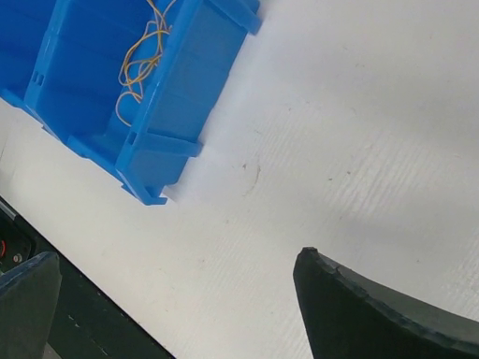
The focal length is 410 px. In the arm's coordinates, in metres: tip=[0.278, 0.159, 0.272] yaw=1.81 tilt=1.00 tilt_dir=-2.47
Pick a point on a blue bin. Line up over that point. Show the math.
Blue bin: at (142, 151)
Where the gripper would land: (335, 225)
Error right in the image ≈ -0.144 m
Error up in the image ≈ 0.067 m
Image right, in the arm's axes = (cos(yaw), sin(yaw)) = (cos(1.81), sin(1.81)) = (-0.237, 0.972)
Image up, in the arm's axes = (-sin(yaw), cos(yaw)) = (-0.972, -0.237)
Move = error right · image right + error up · image up = -0.144 · (-0.237, 0.972) + 0.067 · (-0.972, -0.237) = (-0.031, -0.156) m
Target = tip + move = (0.278, 0.159) + (-0.031, -0.156) = (0.247, 0.003) m
Length of the move = √((-0.031)² + (-0.156)²) = 0.159 m
Lined up before moving (within 0.02 m)? 0.159 ≥ 0.02, so no
